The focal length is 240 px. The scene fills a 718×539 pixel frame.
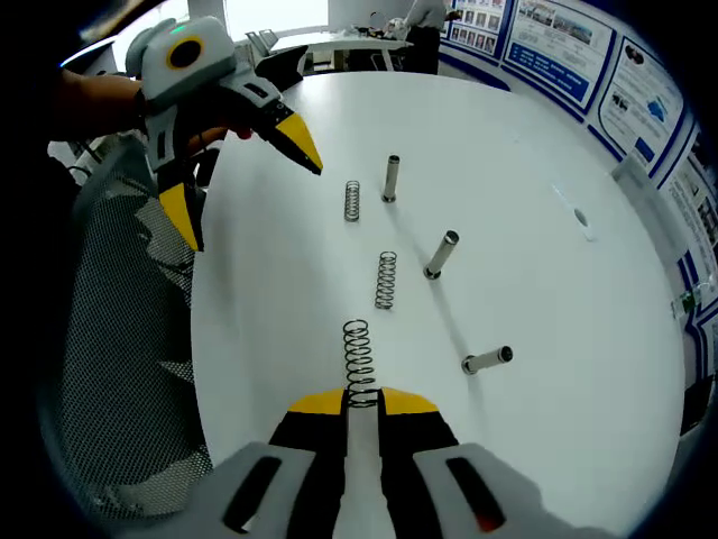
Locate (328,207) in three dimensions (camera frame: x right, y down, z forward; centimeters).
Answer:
(-3.9, -7.8, 25.4)

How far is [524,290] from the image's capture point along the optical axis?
0.703ft

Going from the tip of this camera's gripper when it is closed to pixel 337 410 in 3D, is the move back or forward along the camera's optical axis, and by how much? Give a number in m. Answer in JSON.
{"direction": "back", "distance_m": 0.045}

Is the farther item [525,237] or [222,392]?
[525,237]

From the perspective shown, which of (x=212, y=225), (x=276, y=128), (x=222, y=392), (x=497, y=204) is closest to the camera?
(x=276, y=128)

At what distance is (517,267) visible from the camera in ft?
0.744

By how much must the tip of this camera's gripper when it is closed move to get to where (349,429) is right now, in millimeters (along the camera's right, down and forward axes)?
(-15, 56, 32)

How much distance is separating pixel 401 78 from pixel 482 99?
0.255m

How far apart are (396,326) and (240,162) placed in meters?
0.325

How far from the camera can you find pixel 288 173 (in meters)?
0.282

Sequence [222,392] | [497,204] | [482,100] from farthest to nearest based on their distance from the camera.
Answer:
1. [482,100]
2. [497,204]
3. [222,392]

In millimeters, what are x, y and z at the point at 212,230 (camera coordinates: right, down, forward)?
(-180, -56, 239)

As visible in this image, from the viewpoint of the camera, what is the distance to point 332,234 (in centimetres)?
23.7

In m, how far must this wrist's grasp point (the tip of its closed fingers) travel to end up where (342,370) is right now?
0.058

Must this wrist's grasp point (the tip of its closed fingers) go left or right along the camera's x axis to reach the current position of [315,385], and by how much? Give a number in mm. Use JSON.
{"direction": "left", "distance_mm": 41}

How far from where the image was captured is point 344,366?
0.180m

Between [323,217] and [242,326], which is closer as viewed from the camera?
[242,326]

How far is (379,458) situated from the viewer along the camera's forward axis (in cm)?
14.4

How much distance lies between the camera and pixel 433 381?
17.6 centimetres

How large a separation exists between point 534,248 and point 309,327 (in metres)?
0.277

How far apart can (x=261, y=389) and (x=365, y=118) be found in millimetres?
433

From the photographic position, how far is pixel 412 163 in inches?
11.66

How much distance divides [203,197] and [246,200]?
0.084 m

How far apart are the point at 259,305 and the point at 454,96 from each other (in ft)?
2.231

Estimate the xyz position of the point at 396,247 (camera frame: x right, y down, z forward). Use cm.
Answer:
(3.3, -3.0, 23.1)

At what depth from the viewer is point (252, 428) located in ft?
0.498

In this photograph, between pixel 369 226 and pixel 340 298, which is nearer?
pixel 340 298
